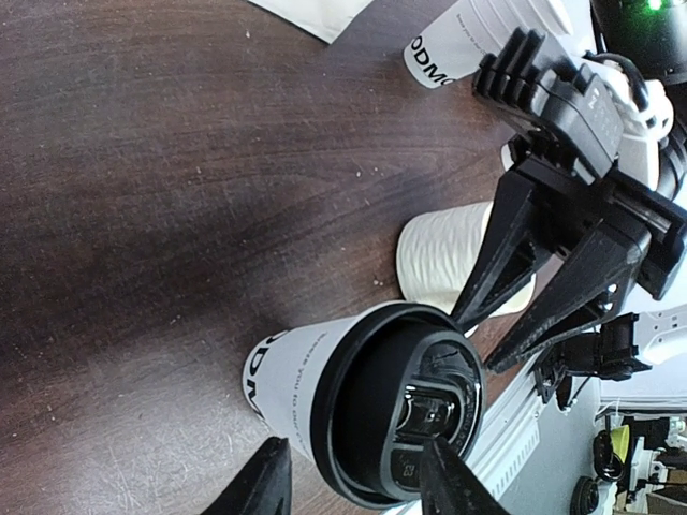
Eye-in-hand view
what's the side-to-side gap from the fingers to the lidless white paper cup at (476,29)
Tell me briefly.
4.5 in to the right, more or less.
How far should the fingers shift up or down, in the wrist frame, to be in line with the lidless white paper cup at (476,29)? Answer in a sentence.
Nudge it 7.1 in up.
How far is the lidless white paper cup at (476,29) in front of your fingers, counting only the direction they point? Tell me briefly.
11.5 in in the pointing direction.
